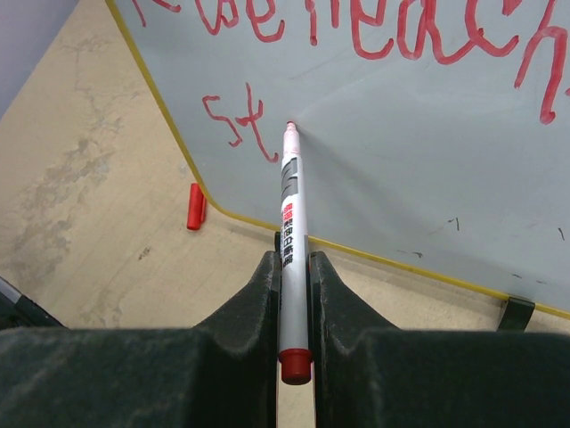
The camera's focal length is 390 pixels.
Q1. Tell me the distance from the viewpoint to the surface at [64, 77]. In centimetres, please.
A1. 51.1 cm

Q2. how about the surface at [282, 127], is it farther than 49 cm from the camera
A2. No

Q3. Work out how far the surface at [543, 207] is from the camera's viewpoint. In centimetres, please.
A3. 15.9 cm

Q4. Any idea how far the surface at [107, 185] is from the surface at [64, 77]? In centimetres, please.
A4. 20.7 cm

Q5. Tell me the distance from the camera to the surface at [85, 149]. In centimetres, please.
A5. 44.2 cm

